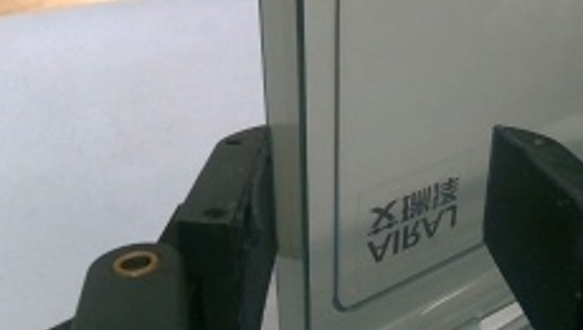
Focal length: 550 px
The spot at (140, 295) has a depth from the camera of 2.6 inches.
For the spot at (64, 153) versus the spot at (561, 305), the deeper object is the spot at (64, 153).
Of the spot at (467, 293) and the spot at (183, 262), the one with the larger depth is the spot at (467, 293).
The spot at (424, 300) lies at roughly 5.5 inches from the camera.
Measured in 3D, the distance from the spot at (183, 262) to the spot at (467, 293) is 3.8 inches.
